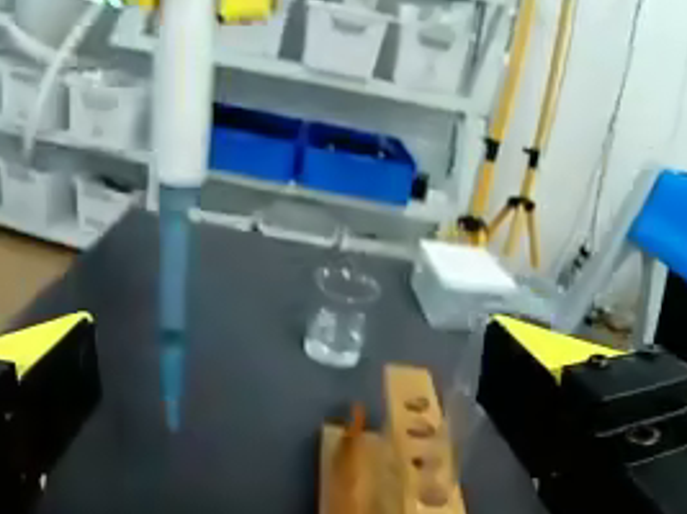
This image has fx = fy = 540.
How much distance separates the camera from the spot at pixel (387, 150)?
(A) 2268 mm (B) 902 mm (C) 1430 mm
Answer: A
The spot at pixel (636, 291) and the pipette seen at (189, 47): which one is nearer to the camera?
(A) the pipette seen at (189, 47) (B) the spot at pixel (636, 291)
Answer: A
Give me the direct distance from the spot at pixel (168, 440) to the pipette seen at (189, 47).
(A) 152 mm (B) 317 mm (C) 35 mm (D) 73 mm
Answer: B
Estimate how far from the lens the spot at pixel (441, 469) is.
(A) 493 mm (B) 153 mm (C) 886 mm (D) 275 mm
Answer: D
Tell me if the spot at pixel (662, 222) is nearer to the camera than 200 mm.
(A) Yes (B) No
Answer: B
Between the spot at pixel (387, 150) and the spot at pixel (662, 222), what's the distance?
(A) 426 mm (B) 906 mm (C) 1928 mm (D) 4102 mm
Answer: C
